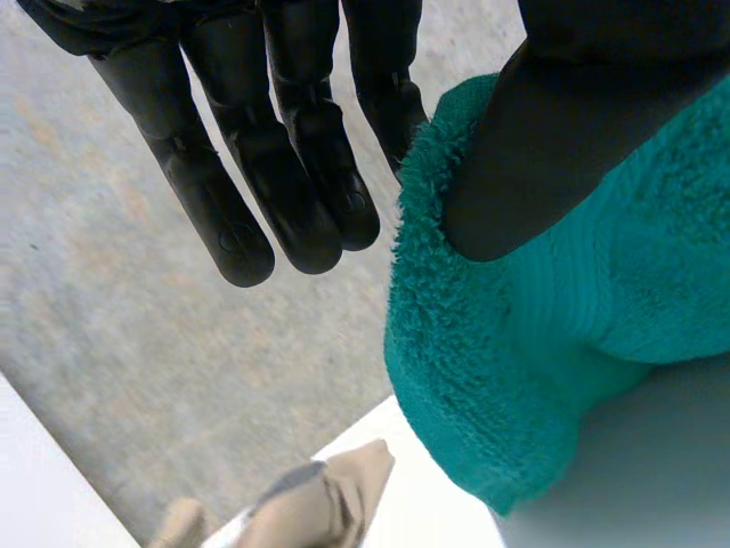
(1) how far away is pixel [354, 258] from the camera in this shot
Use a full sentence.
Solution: Pixel [354, 258] has a depth from the camera of 68.9 centimeters.
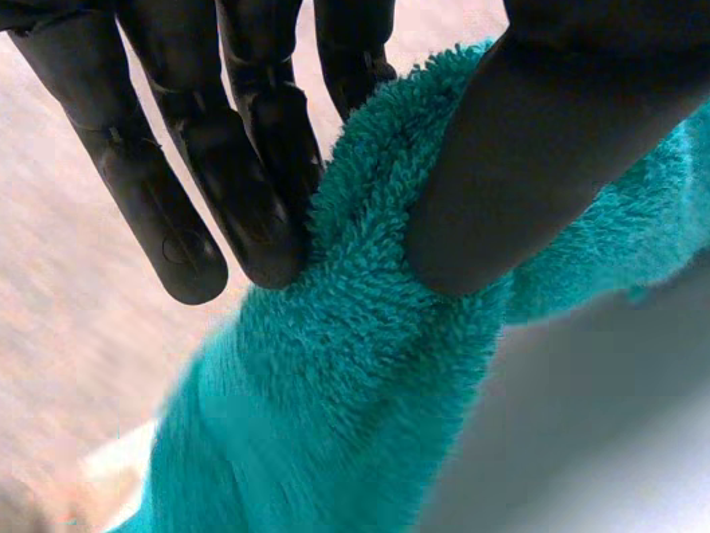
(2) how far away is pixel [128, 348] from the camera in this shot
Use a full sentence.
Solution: Pixel [128, 348] has a depth from the camera of 61.4 centimeters.
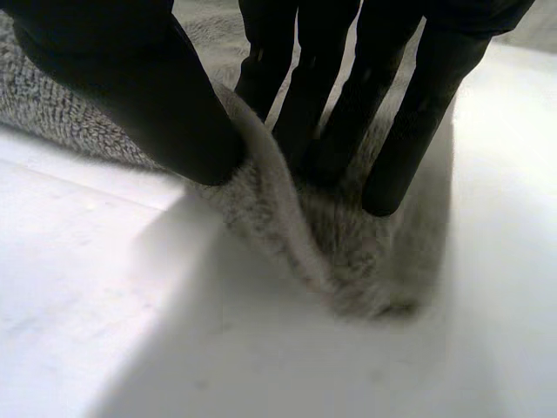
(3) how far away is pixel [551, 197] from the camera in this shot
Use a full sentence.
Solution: Pixel [551, 197] has a depth from the camera of 16.2 centimeters.
